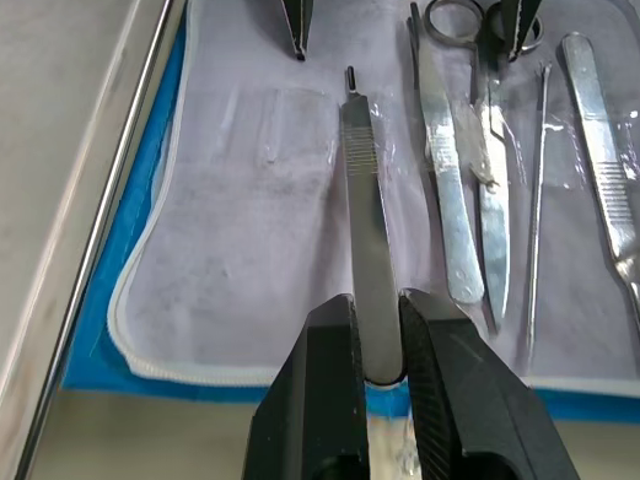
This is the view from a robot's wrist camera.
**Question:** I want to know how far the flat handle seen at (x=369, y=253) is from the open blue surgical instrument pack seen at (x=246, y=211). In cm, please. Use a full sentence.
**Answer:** Taking depth into account, the flat handle seen at (x=369, y=253) and the open blue surgical instrument pack seen at (x=246, y=211) are 5.6 centimeters apart.

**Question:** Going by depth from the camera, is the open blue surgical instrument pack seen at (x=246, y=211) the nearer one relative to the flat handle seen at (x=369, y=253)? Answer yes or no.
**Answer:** No

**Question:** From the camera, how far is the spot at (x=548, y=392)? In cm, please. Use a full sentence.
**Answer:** The camera's distance to the spot at (x=548, y=392) comes out to 12.1 centimeters.

